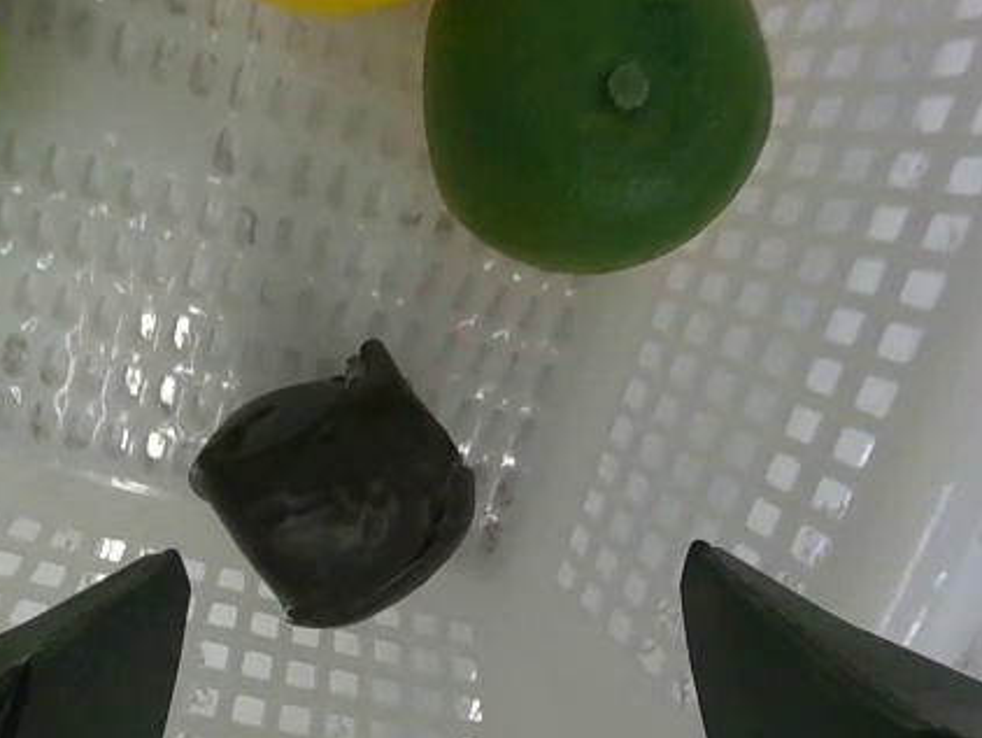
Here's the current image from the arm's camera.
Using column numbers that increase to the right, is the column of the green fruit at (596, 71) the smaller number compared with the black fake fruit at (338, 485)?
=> no
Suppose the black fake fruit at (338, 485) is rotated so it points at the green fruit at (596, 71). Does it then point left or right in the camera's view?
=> right
